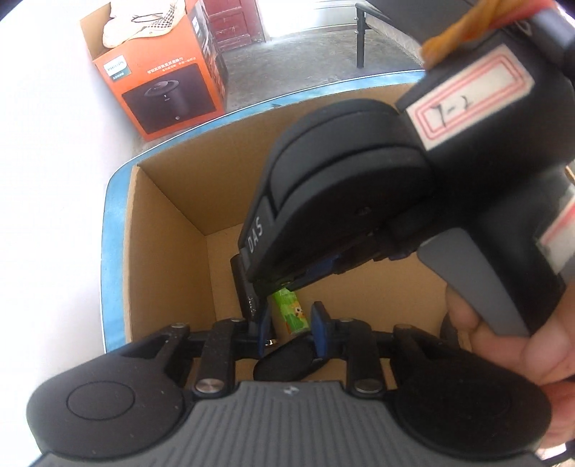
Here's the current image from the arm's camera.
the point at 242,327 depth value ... 10.4 cm.
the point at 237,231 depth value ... 25.7 cm.
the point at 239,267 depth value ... 21.6 cm.
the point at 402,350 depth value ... 7.7 cm.
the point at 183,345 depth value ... 8.6 cm.
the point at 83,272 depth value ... 66.0 cm.
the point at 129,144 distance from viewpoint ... 105.8 cm.
